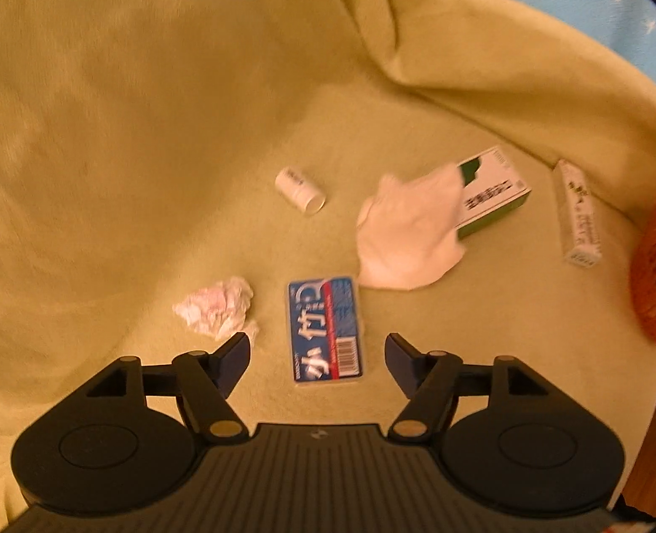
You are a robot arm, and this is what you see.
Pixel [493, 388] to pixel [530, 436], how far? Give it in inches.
roughly 0.9 inches
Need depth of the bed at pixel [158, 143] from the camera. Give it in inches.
roughly 7.8 inches
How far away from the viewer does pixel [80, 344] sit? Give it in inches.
roughly 8.4 inches
